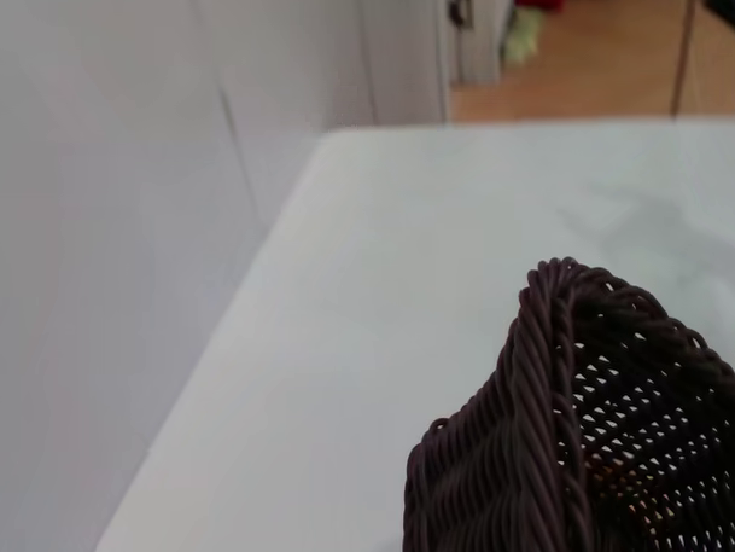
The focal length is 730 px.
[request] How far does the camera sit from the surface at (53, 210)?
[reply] The camera is 17.3 inches from the surface at (53, 210).
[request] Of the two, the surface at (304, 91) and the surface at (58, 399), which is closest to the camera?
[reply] The closer one is the surface at (58, 399).
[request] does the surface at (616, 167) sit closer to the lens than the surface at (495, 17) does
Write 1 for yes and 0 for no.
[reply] 1
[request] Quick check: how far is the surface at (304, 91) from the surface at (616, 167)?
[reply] They're about 14.0 inches apart.
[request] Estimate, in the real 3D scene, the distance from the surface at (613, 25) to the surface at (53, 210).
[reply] That's roughly 133.5 inches.
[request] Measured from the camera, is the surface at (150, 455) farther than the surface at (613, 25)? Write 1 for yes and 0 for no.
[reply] 0
